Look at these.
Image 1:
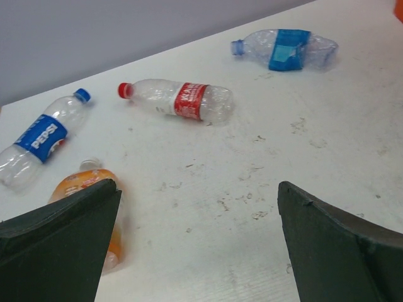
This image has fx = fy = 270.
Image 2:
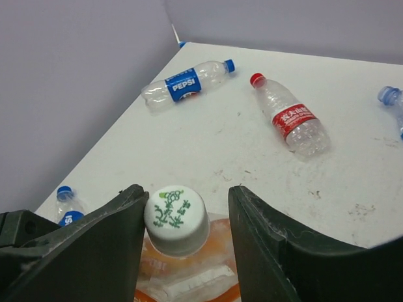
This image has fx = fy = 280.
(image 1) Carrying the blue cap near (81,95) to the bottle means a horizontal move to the left in the frame.
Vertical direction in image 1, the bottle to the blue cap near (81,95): up.
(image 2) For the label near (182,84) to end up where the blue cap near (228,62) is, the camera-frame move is 11.1 cm right, 5.7 cm up and 1.4 cm forward.
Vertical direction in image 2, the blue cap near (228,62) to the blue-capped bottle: down.
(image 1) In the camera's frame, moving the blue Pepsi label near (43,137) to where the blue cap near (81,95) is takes 3.9 cm right, 9.4 cm up and 7.1 cm forward.
